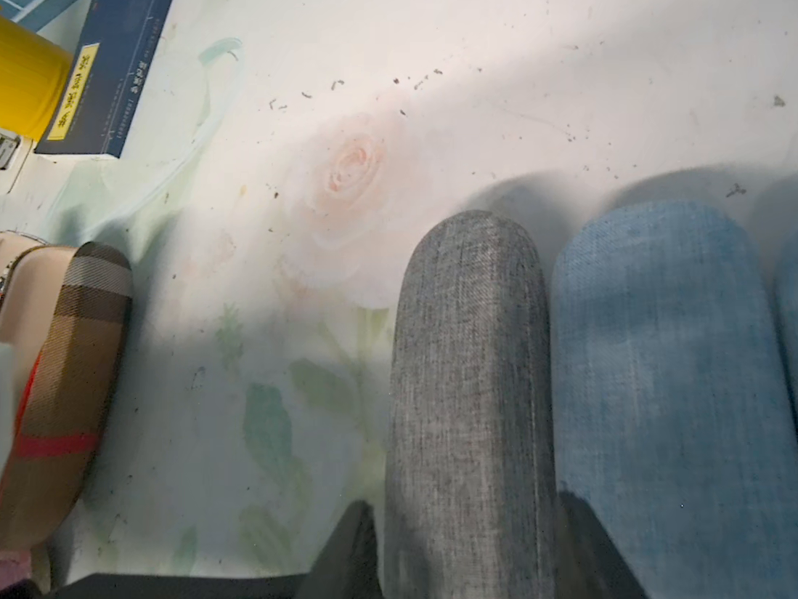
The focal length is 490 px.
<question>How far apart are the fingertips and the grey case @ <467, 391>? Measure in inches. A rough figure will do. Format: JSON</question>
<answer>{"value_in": 2}</answer>
